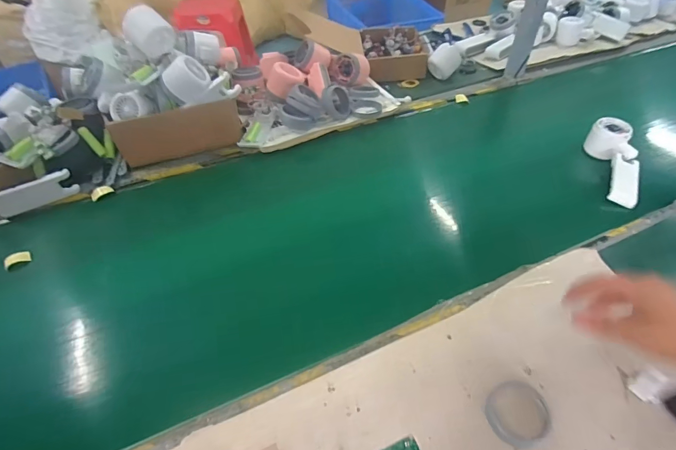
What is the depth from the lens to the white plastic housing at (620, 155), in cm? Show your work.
Edge pixels: (602, 117), (625, 208)
Real span across the line of sight ≈ 15.2 cm
Apparent span = sqrt((625 - 602)^2 + (208 - 117)^2) = 94 px
Focal length ≈ 380 px
Distance from the camera = focal length * real span / apparent span = 380 * 15.2 / 94 = 61.4 cm
